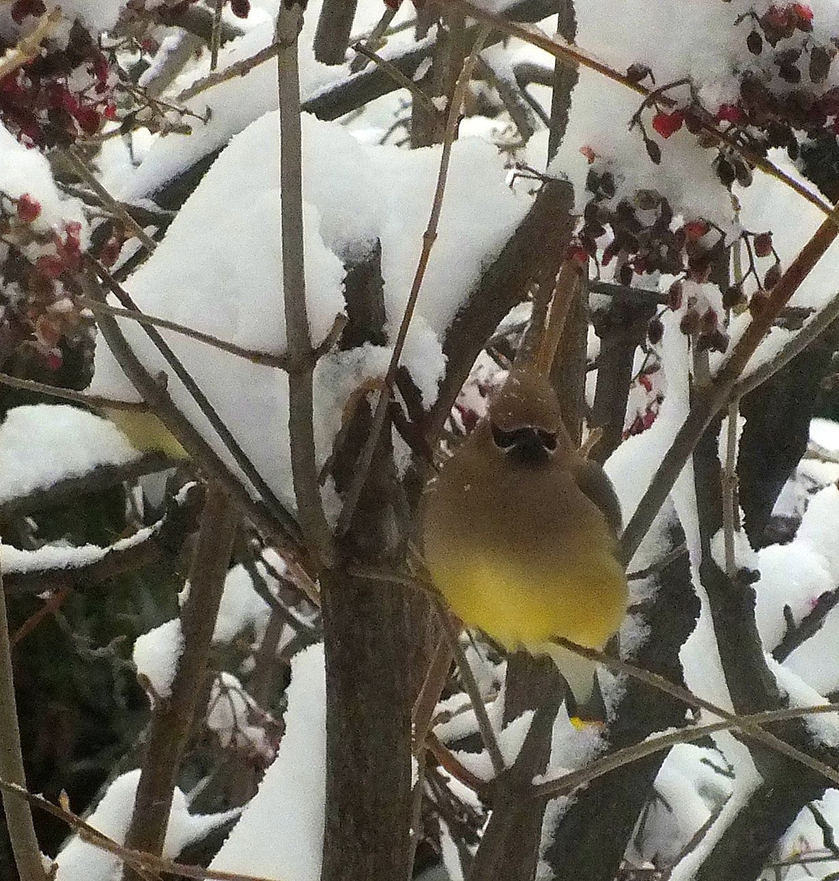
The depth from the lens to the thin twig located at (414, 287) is 504 mm.
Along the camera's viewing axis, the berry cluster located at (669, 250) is 517 mm out.
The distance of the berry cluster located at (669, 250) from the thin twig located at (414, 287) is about 85 mm.
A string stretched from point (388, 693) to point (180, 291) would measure 166 mm.
